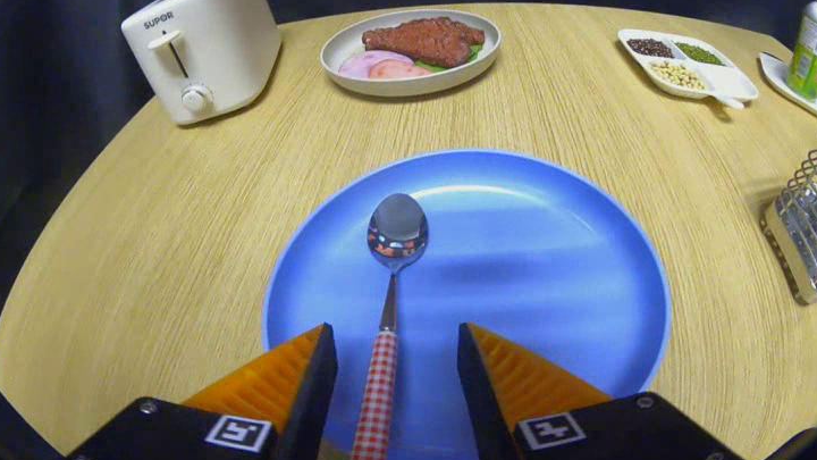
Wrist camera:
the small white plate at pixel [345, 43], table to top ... 3 cm
